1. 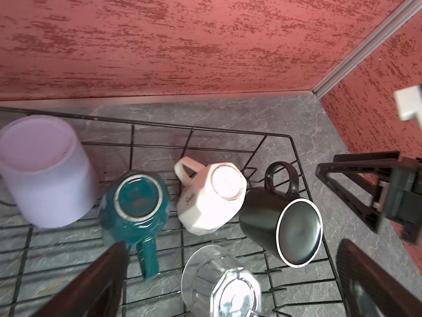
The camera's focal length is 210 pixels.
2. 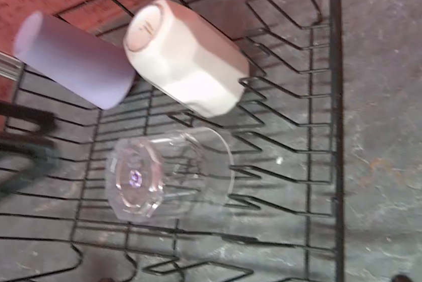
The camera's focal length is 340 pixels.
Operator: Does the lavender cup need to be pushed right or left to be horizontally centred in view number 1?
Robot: Right
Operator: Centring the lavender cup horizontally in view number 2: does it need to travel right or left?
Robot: Right
